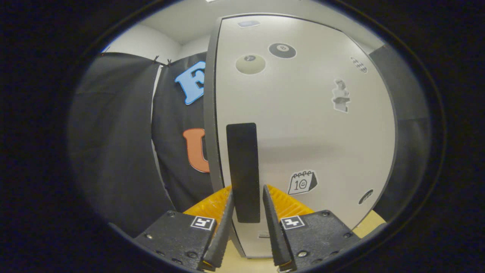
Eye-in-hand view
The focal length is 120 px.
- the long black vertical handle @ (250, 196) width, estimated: 2.9 cm
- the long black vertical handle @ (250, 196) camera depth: 12.4 cm
